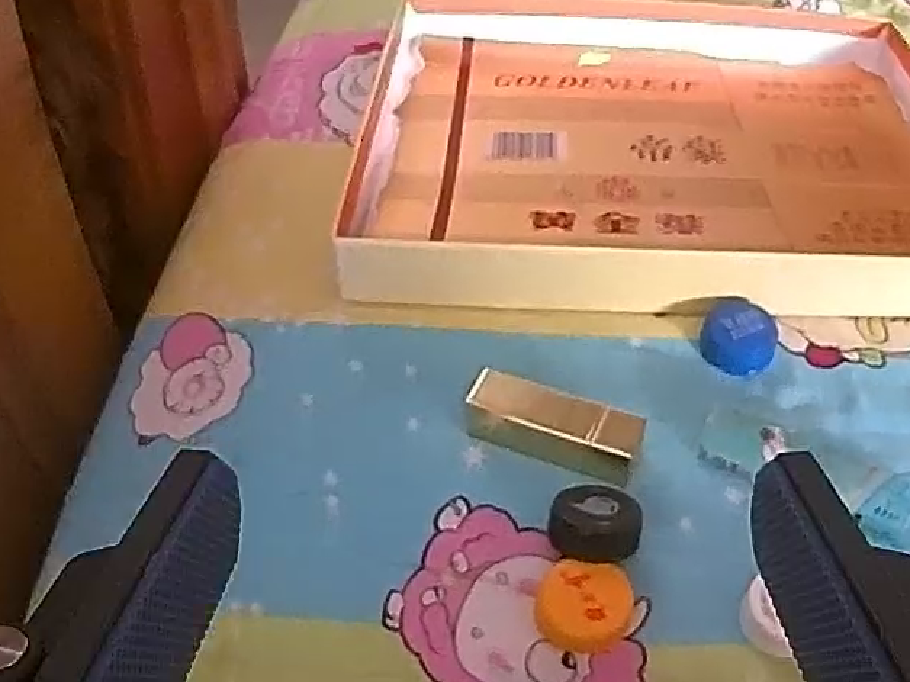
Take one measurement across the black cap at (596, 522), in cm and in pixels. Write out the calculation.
True span ≈ 2.9 cm
Opposite edges: (549, 515), (642, 530)
Span in pixels = √((642 - 549)² + (530 - 515)²) = 94 px
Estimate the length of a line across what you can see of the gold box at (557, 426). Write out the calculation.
True span ≈ 6.3 cm
Opposite edges: (466, 394), (639, 456)
Span in pixels = √((639 - 466)² + (456 - 394)²) = 184 px
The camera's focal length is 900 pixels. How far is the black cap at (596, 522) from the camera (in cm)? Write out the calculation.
Depth = focal length × true span / span in pixels = 900 × 2.9 / 94 = 27.8 cm
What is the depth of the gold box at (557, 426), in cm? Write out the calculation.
Depth = focal length × true span / span in pixels = 900 × 6.3 / 184 = 30.8 cm
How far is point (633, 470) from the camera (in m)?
0.30
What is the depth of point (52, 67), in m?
0.30
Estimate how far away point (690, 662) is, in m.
0.24
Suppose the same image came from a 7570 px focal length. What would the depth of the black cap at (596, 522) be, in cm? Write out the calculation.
Depth = focal length × true span / span in pixels = 7570 × 2.9 / 94 = 233.5 cm
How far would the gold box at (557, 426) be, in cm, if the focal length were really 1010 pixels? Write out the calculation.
Depth = focal length × true span / span in pixels = 1010 × 6.3 / 184 = 34.6 cm
